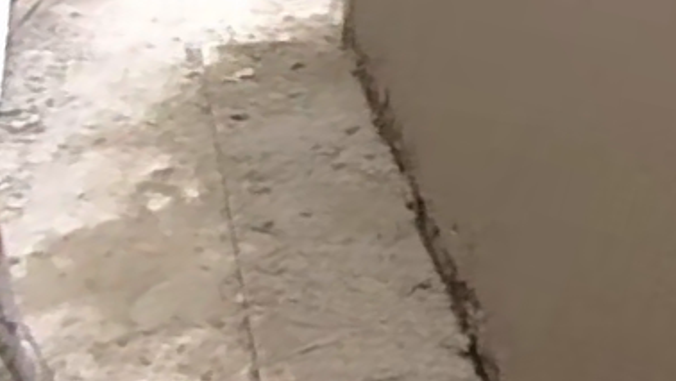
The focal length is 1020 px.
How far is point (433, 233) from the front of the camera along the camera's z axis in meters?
1.689

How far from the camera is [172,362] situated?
1.470 meters

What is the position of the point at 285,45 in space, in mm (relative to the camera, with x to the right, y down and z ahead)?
(-124, -340, 2390)

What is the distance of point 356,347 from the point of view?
149.7 cm

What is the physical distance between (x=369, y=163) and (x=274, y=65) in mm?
473

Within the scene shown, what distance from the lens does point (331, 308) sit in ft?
5.175

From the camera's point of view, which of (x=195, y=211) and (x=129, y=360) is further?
(x=195, y=211)

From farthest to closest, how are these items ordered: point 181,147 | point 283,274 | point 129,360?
point 181,147, point 283,274, point 129,360

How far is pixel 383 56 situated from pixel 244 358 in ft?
2.430

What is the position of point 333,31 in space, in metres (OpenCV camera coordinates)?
(-0.011, -0.386, 2.465)

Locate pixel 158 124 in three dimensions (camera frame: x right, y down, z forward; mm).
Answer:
(-356, -132, 2031)

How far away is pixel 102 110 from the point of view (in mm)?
2051

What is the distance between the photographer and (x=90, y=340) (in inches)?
59.18

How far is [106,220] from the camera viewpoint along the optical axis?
1.755 metres

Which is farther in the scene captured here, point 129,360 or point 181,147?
point 181,147

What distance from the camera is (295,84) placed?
218.1 cm

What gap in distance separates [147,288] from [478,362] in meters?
0.530

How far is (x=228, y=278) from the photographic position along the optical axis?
5.421 feet

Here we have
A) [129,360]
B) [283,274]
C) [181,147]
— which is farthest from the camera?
[181,147]

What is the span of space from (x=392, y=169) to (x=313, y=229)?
8.94 inches

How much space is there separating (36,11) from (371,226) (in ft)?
3.387

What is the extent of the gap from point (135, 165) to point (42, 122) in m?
0.229

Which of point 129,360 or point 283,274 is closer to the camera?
point 129,360
